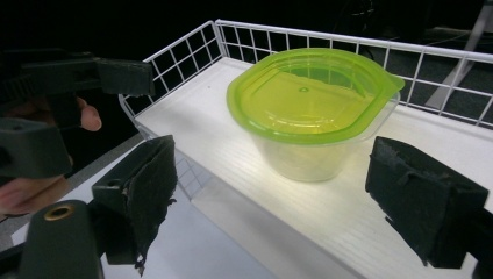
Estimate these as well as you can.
<question>Before I pick it up, is the container at (312, 144) wider than 200 millimetres?</question>
<answer>Nope</answer>
